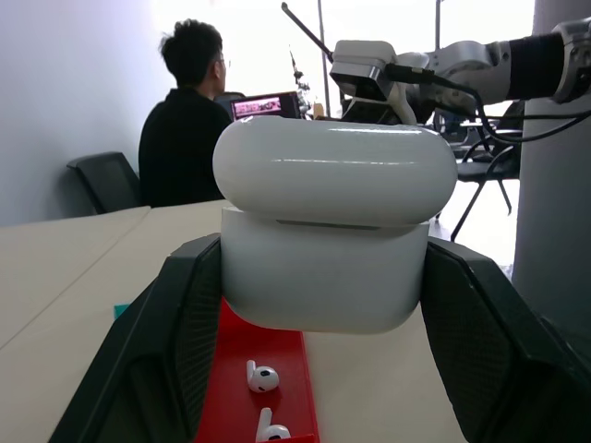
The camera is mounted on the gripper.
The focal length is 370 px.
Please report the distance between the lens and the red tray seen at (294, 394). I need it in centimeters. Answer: 24.7 cm
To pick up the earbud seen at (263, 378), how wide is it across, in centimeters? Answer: 1.6 cm
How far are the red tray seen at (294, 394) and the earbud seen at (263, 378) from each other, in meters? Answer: 0.024 m
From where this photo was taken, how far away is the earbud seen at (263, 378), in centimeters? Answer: 24.6 cm
